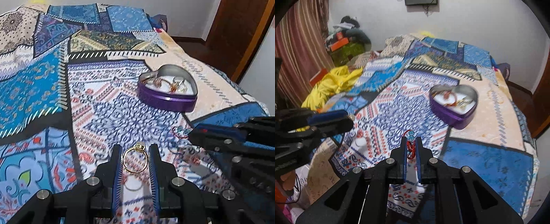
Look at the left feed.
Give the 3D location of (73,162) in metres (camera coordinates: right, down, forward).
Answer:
(-0.065, 0.051, 0.155)

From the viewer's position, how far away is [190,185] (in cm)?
7.5

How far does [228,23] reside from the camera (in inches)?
64.31

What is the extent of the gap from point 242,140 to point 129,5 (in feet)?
5.375

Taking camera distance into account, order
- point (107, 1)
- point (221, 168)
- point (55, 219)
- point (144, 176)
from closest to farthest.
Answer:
1. point (55, 219)
2. point (144, 176)
3. point (221, 168)
4. point (107, 1)

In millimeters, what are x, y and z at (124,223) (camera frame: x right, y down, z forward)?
(-12, 103, 129)

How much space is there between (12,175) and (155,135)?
18.8 centimetres

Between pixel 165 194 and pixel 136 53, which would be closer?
pixel 165 194

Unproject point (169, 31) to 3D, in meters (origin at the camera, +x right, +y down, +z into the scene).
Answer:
(0.401, -0.973, 1.844)

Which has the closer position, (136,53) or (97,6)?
(136,53)

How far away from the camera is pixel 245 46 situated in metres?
1.508

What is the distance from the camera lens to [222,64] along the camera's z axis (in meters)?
1.889

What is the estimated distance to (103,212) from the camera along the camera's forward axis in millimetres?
67

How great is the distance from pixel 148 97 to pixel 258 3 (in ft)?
6.405

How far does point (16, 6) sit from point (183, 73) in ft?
4.757

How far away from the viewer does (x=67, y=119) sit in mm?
203

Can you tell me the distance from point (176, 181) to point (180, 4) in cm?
200.6

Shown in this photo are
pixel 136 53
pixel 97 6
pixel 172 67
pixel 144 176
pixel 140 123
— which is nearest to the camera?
pixel 144 176

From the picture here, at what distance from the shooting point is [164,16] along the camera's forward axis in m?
1.381

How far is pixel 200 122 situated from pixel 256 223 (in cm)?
21.2

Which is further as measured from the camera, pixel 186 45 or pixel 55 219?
pixel 186 45

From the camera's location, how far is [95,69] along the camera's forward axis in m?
0.312

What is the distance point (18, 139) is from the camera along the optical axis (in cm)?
17.5
